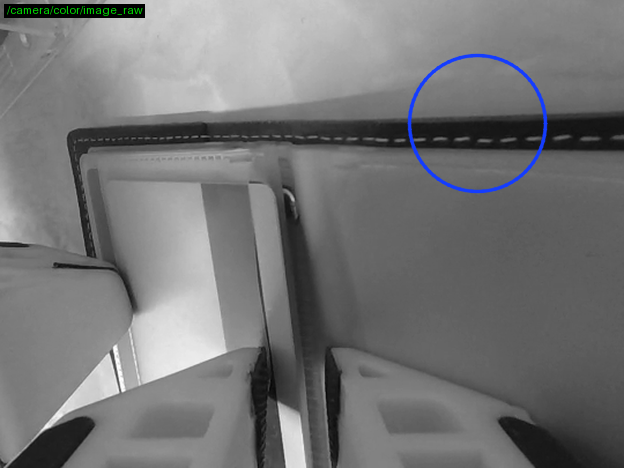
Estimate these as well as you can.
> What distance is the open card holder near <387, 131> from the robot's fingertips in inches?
~2.0 inches
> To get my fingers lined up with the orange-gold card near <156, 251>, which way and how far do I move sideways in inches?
1.4 inches left
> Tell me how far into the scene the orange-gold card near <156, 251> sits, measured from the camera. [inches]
~4.5 inches
